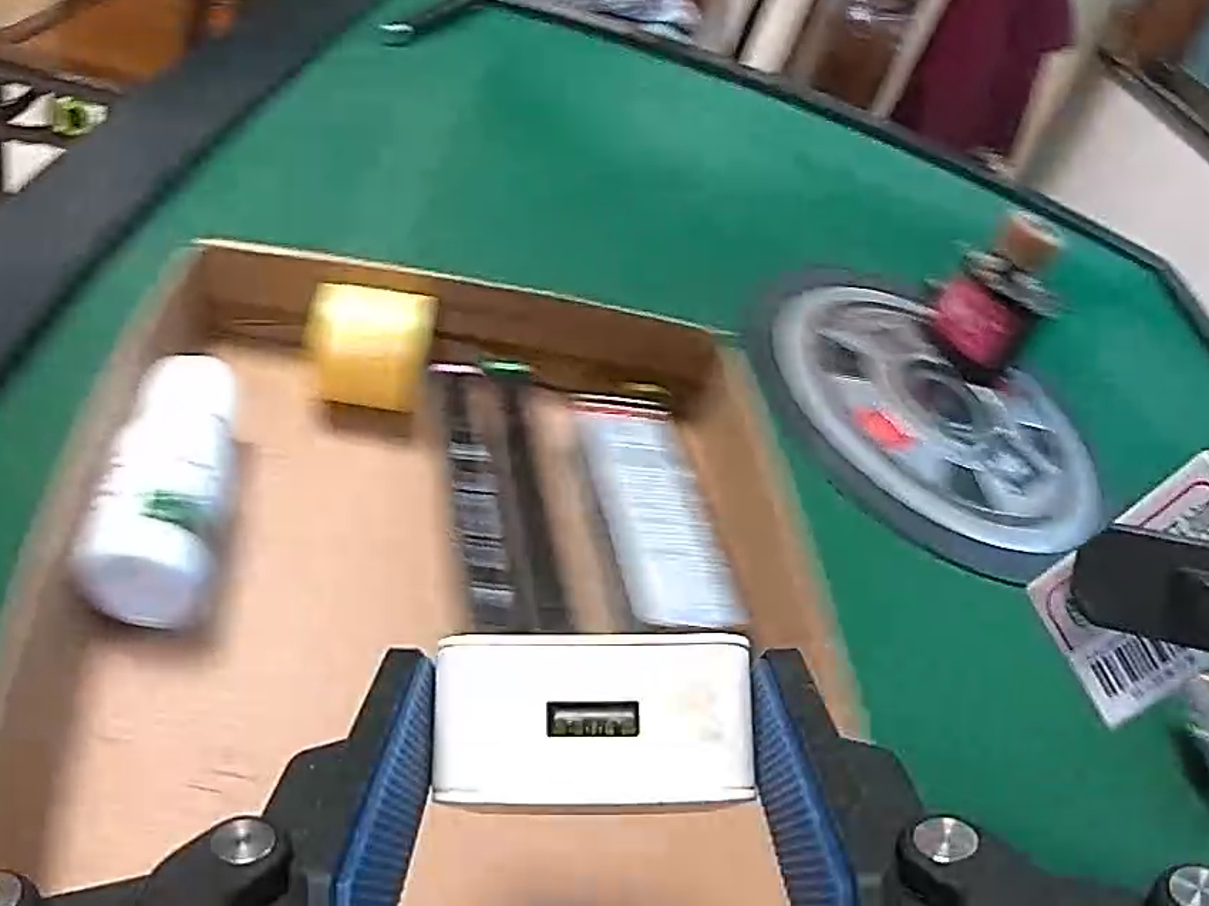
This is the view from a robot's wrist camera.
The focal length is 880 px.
What is the distance between the yellow tape roll seen at column 370, row 344 and the white bottle seen at column 161, row 491, measured point to point? Answer in inches. Answer in a sentence.
Answer:
The real-world distance between the yellow tape roll and the white bottle seen at column 161, row 491 is approximately 3.4 in.
Quick check: width of the yellow tape roll? Answer in inches. Tell me briefly.
Answer:
Edge to edge, the yellow tape roll spans 1.6 in.
Camera-wise, the green felt table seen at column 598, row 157 or the white charger block, which is closer? Answer in a sentence.
Answer:
For the green felt table versus the white charger block, closer to the camera is the white charger block.
How far apart, point to point, are the green felt table and the small dark bottle seen at column 989, row 313? Answer in inches. Answer in a sentence.
Answer:
The Euclidean distance from the green felt table to the small dark bottle seen at column 989, row 313 measures 9.5 in.
The yellow tape roll or the white bottle seen at column 161, row 491: which one is nearer the camera? Answer in a sentence.
Answer:
Comparing how far the yellow tape roll and the white bottle seen at column 161, row 491 are from the camera, the nearer is the white bottle.
